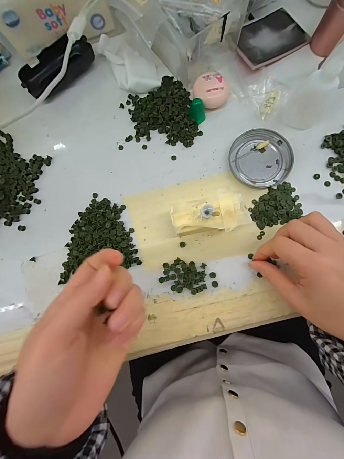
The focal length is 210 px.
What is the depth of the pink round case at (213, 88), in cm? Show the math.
Edge pixels: (211, 71), (211, 109)
Real span: about 5.2 cm
Apparent span = 109 - 71 = 38 px
Distance = focal length * real span / apparent span = 210 * 5.2 / 38 = 28.7 cm
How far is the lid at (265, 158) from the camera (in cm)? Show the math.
Edge pixels: (228, 158), (294, 158)
Real span: about 8.6 cm
Apparent span = 294 - 228 = 66 px
Distance = focal length * real span / apparent span = 210 * 8.6 / 66 = 27.4 cm
